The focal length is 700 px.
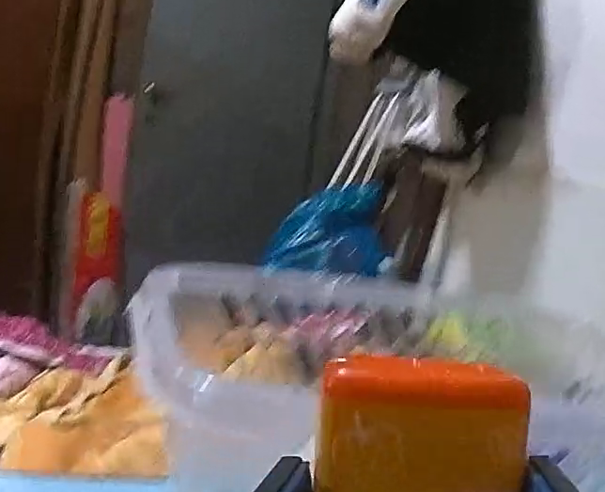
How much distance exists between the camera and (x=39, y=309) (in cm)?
240.9

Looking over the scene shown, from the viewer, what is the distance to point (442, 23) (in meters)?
1.37

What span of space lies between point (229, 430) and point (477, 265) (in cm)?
145.8

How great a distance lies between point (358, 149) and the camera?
2.09 m

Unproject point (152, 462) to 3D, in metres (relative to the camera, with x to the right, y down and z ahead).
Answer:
(-0.185, 0.253, 0.802)

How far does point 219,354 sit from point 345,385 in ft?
0.92

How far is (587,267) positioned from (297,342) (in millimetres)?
994

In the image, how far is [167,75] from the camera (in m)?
2.62

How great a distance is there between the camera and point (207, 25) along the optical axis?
2.63m

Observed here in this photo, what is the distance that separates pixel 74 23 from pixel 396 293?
7.860ft

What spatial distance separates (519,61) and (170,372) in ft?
4.54

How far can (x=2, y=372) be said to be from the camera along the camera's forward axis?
1.11m

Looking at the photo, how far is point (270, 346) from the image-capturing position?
0.41 metres

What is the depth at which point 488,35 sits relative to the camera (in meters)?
1.41

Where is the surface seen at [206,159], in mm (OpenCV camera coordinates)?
(-382, -341, 2739)

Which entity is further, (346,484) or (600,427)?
(600,427)

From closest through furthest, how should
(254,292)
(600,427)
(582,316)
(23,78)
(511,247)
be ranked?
(600,427) < (254,292) < (582,316) < (511,247) < (23,78)

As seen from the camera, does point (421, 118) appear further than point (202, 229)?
No

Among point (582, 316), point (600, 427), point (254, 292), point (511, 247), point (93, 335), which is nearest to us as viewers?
point (600, 427)

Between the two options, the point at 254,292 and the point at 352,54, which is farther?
the point at 352,54

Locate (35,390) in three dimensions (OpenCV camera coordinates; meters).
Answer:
(-0.458, 0.231, 1.110)

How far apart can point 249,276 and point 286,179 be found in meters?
2.48

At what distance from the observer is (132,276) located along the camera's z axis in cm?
271.1
